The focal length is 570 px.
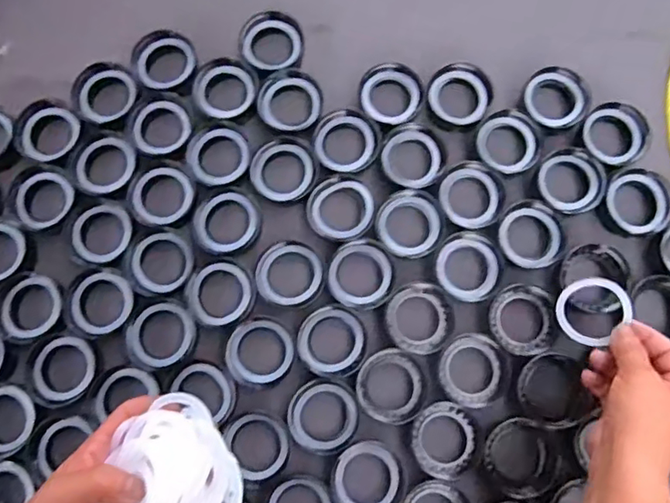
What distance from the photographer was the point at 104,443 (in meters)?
0.383

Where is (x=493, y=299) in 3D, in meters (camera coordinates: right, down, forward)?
(0.159, 0.047, 0.567)

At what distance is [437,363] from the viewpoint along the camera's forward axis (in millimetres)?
552

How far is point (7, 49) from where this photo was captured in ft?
2.194

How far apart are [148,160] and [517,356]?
42.6cm

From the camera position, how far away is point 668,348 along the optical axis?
1.500 feet

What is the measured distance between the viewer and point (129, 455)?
369 mm

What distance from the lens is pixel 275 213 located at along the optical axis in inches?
23.19

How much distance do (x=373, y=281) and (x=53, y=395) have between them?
33.7 cm

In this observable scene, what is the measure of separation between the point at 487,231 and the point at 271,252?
8.69 inches

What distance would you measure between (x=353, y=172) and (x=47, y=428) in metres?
0.392

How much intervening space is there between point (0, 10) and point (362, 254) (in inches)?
20.54

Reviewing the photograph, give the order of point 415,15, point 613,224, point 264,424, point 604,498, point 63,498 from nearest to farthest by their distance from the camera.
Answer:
point 63,498 < point 604,498 < point 264,424 < point 613,224 < point 415,15

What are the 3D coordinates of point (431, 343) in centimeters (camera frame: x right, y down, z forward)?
(9.5, 9.1, 56.1)

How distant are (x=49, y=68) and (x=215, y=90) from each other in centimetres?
21.3

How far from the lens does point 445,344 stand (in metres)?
0.553

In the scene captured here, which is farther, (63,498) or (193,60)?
(193,60)

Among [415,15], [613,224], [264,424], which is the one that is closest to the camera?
[264,424]

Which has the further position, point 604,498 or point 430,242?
point 430,242

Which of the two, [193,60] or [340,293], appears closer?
[340,293]

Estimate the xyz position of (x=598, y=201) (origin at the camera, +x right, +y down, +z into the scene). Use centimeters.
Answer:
(27.4, -5.2, 59.0)

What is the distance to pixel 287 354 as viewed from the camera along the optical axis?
22.07 inches

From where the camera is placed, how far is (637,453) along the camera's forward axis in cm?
40.1
